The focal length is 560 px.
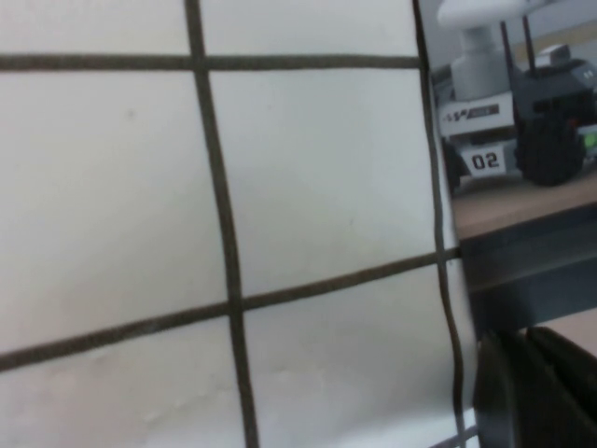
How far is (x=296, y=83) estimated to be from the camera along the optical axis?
11.4 centimetres

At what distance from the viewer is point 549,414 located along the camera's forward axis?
0.261 ft

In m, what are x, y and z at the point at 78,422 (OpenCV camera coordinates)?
(-0.038, 0.033, 0.099)

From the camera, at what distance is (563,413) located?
0.080 meters

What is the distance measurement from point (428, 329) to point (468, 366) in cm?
1.6

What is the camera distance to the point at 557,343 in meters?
0.103

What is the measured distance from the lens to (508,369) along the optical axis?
9.3 centimetres

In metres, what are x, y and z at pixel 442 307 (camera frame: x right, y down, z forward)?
(0.035, 0.018, 0.135)

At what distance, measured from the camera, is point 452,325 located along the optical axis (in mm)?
137

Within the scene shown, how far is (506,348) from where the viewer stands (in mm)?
101

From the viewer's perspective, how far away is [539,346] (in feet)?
0.333

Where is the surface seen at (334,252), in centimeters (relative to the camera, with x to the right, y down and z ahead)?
(0.9, 0.4, 12.1)

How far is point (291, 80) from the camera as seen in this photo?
0.114 metres
